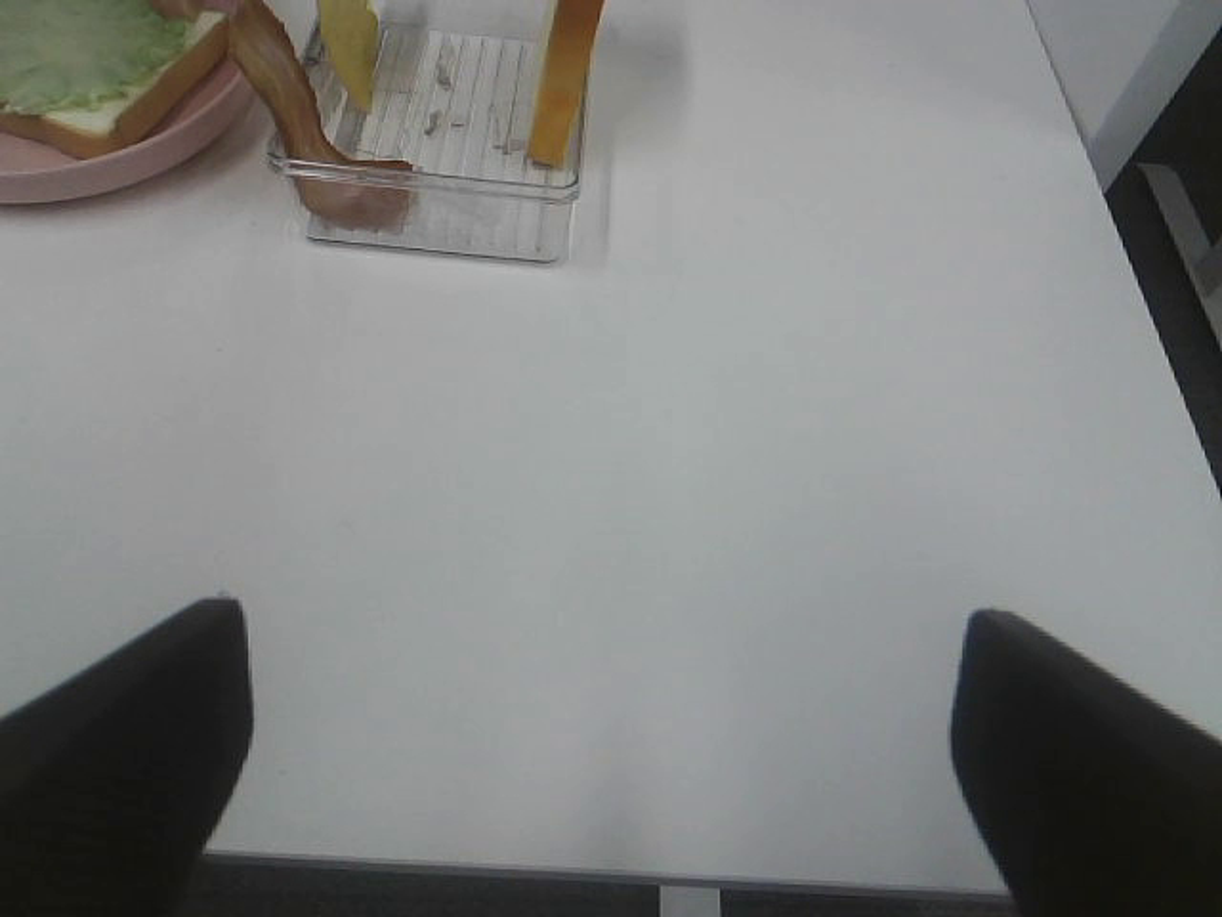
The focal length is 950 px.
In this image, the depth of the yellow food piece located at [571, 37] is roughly 42 cm.
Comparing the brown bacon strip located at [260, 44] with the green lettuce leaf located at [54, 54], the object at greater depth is the green lettuce leaf.
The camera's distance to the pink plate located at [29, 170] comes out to 41 cm.
